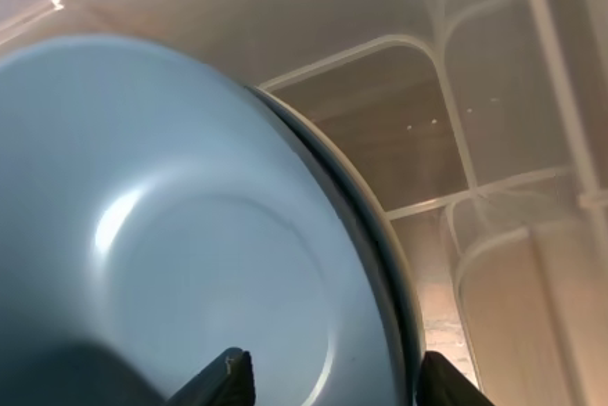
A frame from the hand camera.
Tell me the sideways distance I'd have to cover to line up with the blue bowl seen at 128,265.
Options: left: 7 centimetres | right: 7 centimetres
left: 7 centimetres

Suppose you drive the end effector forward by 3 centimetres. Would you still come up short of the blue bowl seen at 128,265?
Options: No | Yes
Yes

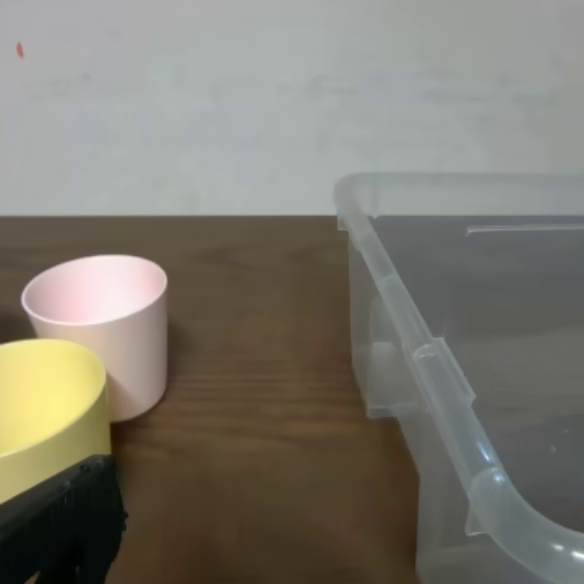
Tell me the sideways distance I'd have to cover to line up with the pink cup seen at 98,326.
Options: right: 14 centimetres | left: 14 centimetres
left: 14 centimetres

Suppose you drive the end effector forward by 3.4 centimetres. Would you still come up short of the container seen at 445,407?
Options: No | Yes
Yes

